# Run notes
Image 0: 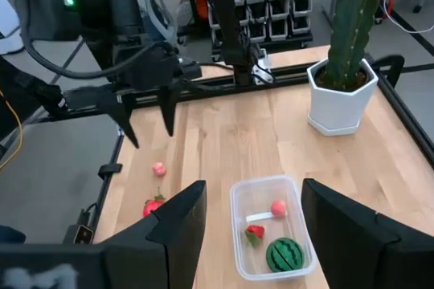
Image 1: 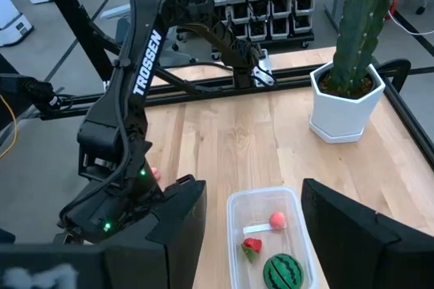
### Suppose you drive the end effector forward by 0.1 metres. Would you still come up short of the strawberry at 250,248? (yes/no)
yes

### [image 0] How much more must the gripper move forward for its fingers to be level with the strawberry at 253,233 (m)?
0.290

